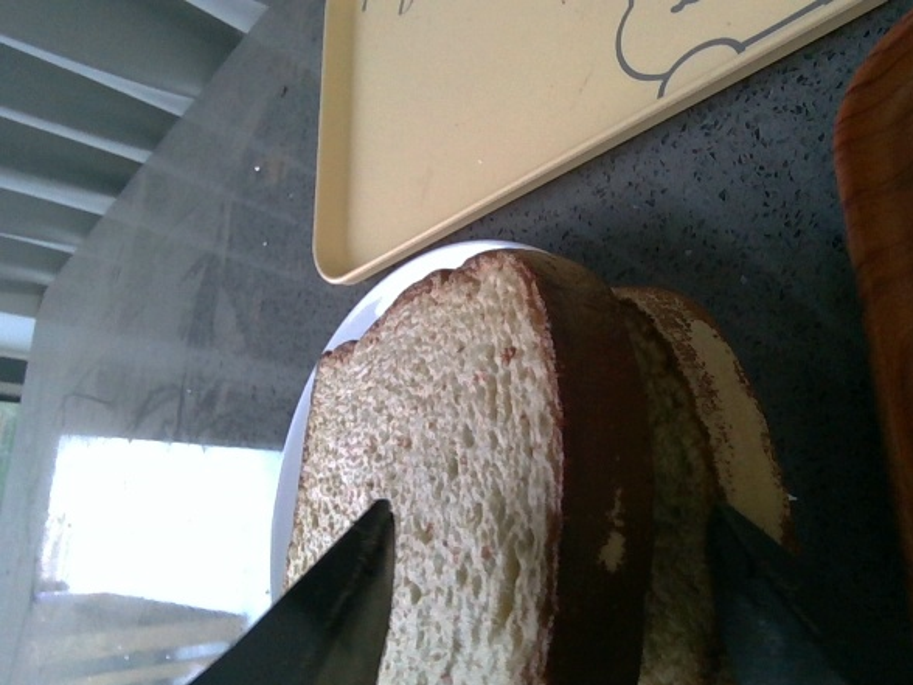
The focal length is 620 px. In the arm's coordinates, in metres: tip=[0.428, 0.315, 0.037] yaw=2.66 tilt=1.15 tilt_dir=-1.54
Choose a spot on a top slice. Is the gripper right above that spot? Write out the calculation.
Top slice: at (451, 497)
Going straight down, the gripper lands at: (545, 519)
Error right in the image ≈ -0.022 m
Error up in the image ≈ 0.007 m
Image right, in the arm's axes = (cos(yaw), sin(yaw)) = (cos(2.66), sin(2.66)) = (-0.886, 0.463)
Image up, in the arm's axes = (-sin(yaw), cos(yaw)) = (-0.463, -0.886)
Move = error right × image right + error up × image up = -0.022 × (-0.886, 0.463) + 0.007 × (-0.463, -0.886) = (0.016, -0.016) m
Target = tip + move = (0.428, 0.315) + (0.016, -0.016) = (0.444, 0.299) m
Length of the move = √(0.016² + (-0.016)²) = 0.023 m
Lined up (within 0.02 m)? 0.023 ≥ 0.02, so no
